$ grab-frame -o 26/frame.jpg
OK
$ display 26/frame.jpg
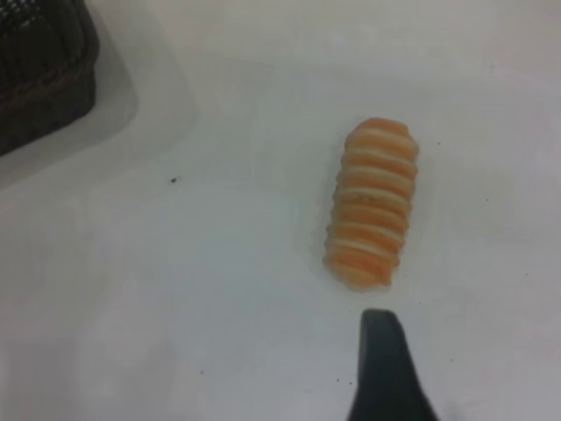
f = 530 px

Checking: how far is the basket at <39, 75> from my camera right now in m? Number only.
0.461
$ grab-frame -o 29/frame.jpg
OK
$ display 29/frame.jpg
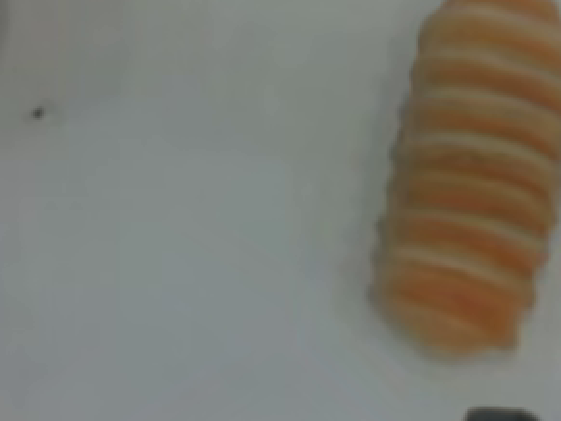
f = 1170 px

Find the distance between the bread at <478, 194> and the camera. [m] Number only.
0.415
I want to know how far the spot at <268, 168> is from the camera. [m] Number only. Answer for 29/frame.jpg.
0.471
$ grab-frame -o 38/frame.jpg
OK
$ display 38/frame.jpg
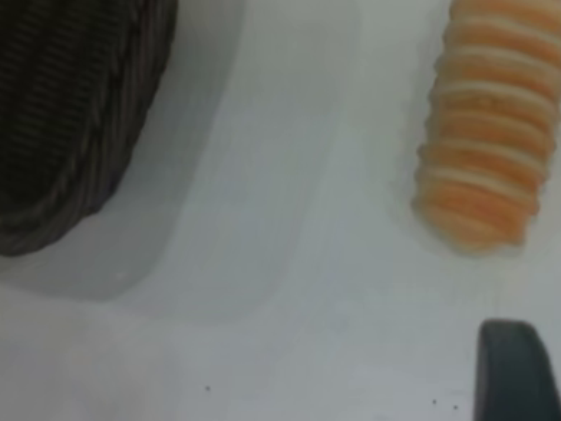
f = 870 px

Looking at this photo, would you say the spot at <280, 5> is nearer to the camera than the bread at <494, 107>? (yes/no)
No
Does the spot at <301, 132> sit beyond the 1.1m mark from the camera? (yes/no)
No
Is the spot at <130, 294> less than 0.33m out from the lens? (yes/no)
No
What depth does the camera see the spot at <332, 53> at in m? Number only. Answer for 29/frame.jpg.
0.489
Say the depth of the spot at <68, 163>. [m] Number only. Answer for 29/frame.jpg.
0.480
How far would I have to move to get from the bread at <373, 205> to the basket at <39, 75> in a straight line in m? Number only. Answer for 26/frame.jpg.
0.303
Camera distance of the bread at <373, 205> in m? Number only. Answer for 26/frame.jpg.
0.420
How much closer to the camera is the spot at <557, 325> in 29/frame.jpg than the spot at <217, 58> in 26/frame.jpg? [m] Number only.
0.106
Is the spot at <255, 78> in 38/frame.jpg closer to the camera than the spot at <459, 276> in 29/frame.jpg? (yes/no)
No
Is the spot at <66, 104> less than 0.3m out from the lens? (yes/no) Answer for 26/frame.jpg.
No
